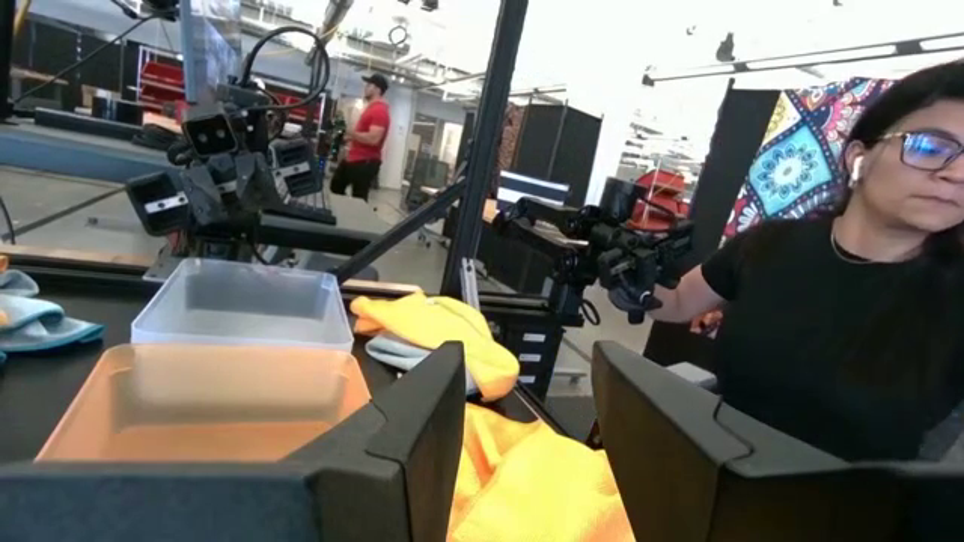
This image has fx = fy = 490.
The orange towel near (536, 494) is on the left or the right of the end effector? Easy: right.
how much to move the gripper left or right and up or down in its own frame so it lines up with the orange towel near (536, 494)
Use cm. Move the gripper 2.5 cm right and 20.6 cm down.
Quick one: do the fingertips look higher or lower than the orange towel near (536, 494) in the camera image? The fingertips are higher in the camera image.
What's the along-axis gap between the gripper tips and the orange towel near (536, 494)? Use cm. Around 17.3 cm forward.
